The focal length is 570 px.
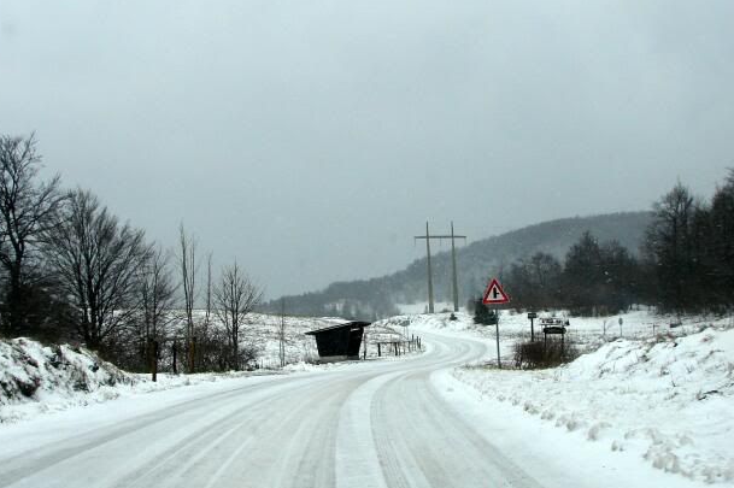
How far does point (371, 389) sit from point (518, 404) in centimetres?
653

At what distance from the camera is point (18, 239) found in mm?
31103

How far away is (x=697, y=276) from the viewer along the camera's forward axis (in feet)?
199

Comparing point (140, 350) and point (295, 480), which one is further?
point (140, 350)

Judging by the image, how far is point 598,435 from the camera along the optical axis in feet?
24.2

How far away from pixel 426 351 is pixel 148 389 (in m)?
38.3

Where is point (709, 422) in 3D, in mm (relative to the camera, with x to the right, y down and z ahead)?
(3963, 2074, 6772)

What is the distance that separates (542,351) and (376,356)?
27519mm

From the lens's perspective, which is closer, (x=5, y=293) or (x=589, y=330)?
(x=5, y=293)

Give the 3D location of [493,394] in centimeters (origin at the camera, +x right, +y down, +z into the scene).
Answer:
(288, 346, 1314)

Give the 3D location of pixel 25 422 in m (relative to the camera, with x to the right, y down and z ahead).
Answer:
(-6.15, 3.22, 9.95)

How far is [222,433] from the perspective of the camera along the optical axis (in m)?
8.85

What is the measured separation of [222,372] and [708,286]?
2024 inches

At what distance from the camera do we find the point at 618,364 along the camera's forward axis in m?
12.8

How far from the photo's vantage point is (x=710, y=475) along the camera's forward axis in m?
5.22

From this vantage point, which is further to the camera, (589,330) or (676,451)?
(589,330)

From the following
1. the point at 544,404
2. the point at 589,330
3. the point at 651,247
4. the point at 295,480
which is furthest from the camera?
the point at 651,247

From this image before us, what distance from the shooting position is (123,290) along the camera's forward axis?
35.3 metres

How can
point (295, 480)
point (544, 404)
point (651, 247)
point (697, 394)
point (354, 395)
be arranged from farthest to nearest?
point (651, 247), point (354, 395), point (544, 404), point (697, 394), point (295, 480)

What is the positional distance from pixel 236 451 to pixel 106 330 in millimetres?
29671

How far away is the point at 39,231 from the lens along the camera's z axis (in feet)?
104

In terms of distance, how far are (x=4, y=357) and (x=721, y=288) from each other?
58808 millimetres

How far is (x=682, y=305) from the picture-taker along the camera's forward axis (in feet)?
206
